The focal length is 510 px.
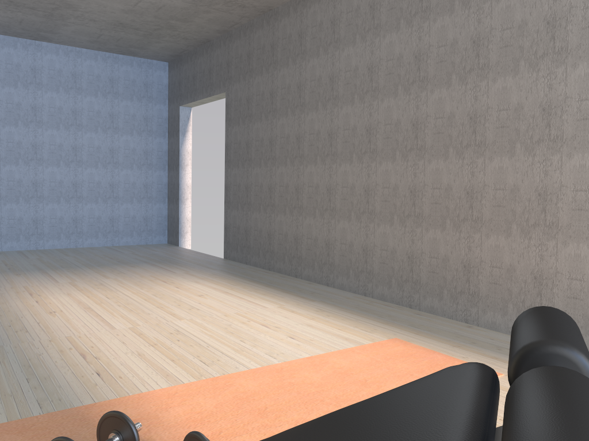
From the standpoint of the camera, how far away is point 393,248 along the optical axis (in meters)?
4.01

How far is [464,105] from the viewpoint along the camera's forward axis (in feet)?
11.3

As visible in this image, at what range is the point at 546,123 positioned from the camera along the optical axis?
9.79 ft

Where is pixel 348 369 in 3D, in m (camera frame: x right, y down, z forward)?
(0.27, 0.74, 2.53)

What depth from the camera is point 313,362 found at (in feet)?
8.59

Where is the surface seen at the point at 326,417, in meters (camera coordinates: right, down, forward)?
(0.05, 0.28, 0.71)

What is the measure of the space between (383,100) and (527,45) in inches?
47.5

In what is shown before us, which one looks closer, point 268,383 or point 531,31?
point 268,383

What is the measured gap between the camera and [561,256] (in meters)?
2.93

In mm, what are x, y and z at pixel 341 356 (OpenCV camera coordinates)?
(250, 727, 2726)

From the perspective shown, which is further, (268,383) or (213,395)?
(268,383)

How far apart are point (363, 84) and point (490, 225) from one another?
5.44 ft

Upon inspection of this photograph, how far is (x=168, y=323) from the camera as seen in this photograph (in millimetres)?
3314

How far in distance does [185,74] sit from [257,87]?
204 centimetres

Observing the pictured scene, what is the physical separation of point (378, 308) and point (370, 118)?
1540 mm

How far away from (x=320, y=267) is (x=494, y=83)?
226 cm

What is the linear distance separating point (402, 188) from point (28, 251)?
512cm

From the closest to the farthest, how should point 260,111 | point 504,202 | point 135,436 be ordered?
point 135,436, point 504,202, point 260,111

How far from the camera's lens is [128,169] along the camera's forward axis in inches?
295

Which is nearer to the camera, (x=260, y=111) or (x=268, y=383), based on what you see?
(x=268, y=383)

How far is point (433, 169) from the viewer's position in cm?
367

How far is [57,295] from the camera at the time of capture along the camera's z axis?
161 inches

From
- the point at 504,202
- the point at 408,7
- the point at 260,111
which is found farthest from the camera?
the point at 260,111
